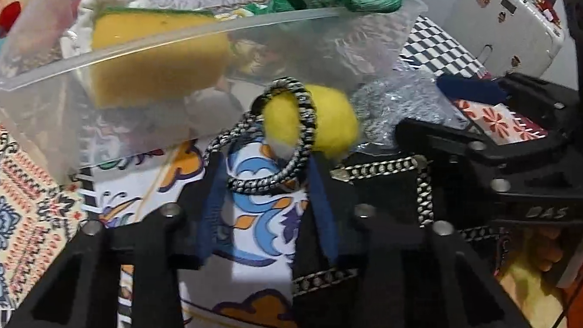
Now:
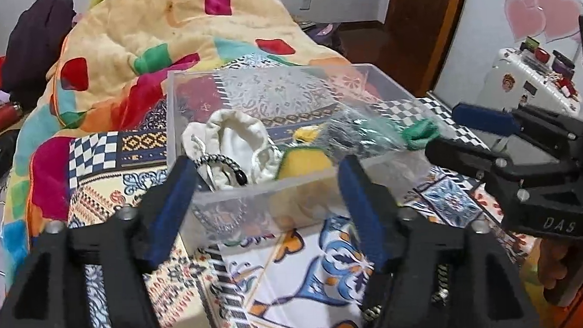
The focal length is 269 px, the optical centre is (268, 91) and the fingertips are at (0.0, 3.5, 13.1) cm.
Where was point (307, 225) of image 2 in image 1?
[210, 135]
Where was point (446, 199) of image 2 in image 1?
[420, 103]
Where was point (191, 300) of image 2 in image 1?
[57, 246]
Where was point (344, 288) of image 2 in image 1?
[264, 236]
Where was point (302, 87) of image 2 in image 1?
out of view
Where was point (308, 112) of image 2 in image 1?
[235, 3]
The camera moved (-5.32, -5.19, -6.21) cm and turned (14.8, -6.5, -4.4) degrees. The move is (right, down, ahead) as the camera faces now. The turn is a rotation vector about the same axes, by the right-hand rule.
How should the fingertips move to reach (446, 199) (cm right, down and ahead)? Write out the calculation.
Same point in image 1: (420, 103)
Lens distortion: too large to triangulate
Depth by eye ≈ 23.0 cm
Right of the camera ≈ 19.6 cm
Down from the camera ≈ 11.8 cm
From the fingertips = (right, down, depth) - fingertips = (19.6, 11.8, 23.0) - (0.0, 3.5, 13.1) = (19.6, 8.3, 9.9) cm
Between the fingers? no
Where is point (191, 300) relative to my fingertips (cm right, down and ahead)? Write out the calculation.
Same point in image 1: (57, 246)
Lens distortion: too large to triangulate
Depth by eye ≈ 14.0 cm
Right of the camera ≈ -5.4 cm
Down from the camera ≈ 14.6 cm
From the fingertips = (right, down, depth) - fingertips = (-5.4, 14.6, 14.0) - (0.0, 3.5, 13.1) = (-5.4, 11.1, 0.9) cm
Between the fingers? no
